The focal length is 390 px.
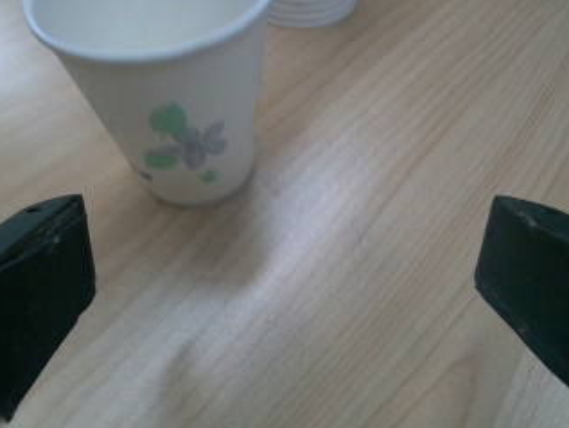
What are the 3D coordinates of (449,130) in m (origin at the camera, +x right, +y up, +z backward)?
(0.079, 0.040, -0.191)

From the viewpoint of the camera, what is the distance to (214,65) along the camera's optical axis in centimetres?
10.1

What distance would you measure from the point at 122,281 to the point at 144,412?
4.7 cm

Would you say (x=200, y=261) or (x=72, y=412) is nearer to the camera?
(x=72, y=412)

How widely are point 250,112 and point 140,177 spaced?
0.173 ft

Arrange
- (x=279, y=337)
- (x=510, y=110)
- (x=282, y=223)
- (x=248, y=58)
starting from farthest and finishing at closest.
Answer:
(x=510, y=110) > (x=282, y=223) > (x=279, y=337) > (x=248, y=58)

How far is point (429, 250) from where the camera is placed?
15.6cm

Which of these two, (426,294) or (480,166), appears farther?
(480,166)

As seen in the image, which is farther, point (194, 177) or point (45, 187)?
point (45, 187)

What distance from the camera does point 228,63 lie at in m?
0.104

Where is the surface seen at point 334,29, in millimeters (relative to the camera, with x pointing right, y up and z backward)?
(29, 109, -232)

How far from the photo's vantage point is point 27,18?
9.5 cm

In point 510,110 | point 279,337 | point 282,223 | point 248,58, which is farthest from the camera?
point 510,110

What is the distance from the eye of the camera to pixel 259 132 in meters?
0.187

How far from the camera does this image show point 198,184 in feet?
0.488

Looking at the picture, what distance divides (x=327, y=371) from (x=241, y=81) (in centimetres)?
9.7

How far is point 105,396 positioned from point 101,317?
0.027m

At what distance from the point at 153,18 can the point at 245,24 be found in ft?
0.205

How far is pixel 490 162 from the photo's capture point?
0.181 meters

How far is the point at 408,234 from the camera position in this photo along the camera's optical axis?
6.30 inches

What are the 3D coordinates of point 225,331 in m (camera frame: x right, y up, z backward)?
(-0.021, -0.042, -0.137)

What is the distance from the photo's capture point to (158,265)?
5.86 inches

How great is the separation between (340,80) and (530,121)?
3.72 inches
